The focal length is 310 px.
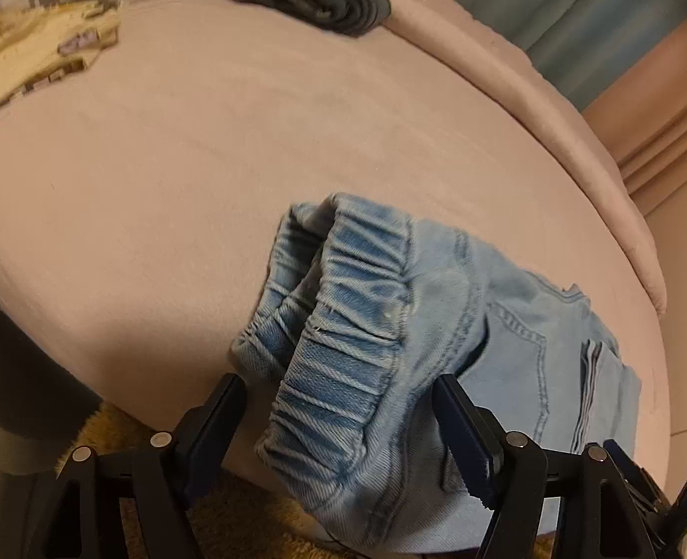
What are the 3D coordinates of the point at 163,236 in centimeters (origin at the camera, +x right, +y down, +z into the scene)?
(-8.1, -2.0, 12.0)

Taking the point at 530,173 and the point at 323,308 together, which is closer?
the point at 323,308

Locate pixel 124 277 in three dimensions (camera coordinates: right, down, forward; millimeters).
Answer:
(-92, -2, 105)

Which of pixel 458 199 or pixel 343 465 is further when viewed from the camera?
pixel 458 199

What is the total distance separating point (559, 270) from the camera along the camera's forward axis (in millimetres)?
275

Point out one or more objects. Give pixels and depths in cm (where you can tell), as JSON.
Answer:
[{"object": "yellow printed cloth", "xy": [21, 71]}, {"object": "elastic waistband", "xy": [343, 334], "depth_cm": 9.2}, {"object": "tan shaggy rug", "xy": [254, 543]}]

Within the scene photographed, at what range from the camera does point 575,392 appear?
0.18 metres

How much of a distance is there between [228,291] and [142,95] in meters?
0.17

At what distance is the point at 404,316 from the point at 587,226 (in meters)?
0.56

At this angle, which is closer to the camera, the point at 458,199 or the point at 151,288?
the point at 151,288

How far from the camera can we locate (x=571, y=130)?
50.0 cm

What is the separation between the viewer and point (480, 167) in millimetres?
288

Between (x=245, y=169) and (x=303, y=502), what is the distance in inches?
6.24

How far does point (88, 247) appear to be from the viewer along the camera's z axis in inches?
3.98

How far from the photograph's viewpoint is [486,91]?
19.36 inches

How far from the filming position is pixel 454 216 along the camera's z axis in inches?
8.52

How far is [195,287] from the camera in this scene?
0.12 meters

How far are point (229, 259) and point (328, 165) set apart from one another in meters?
0.09
